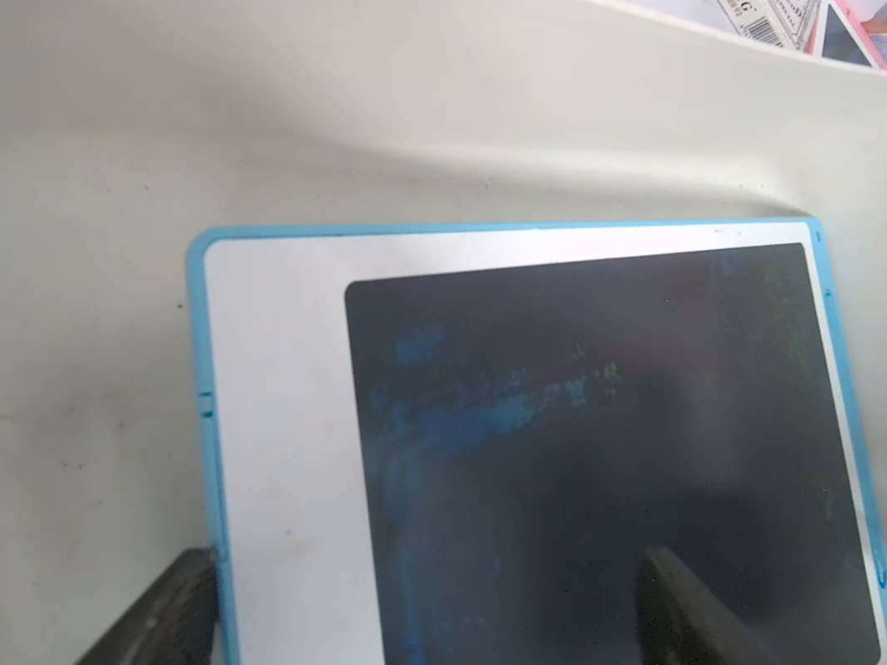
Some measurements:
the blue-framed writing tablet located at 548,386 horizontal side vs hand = right
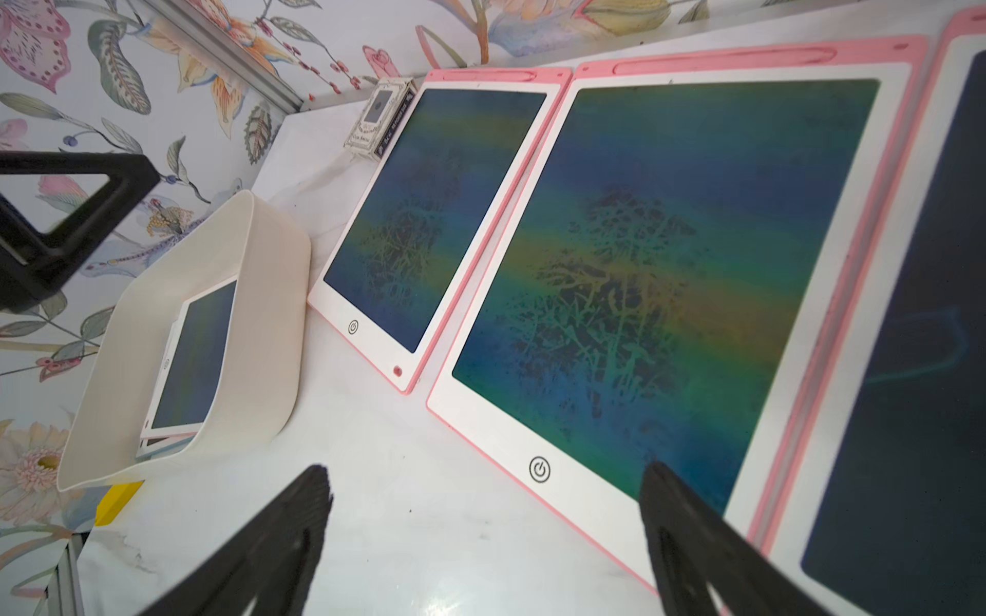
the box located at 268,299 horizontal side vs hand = left
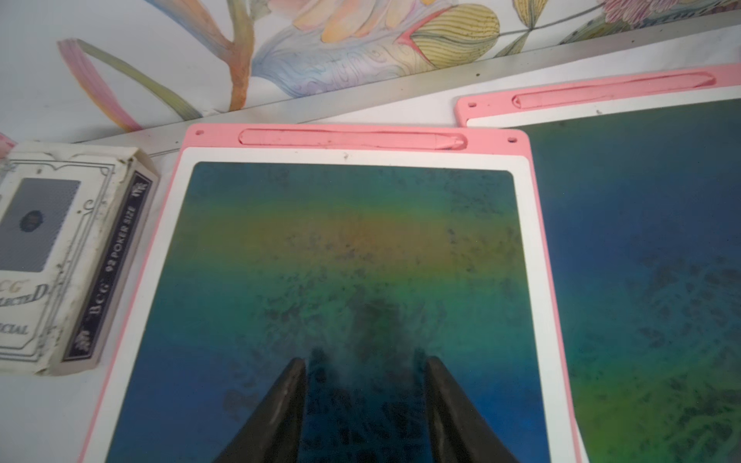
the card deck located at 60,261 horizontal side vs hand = left
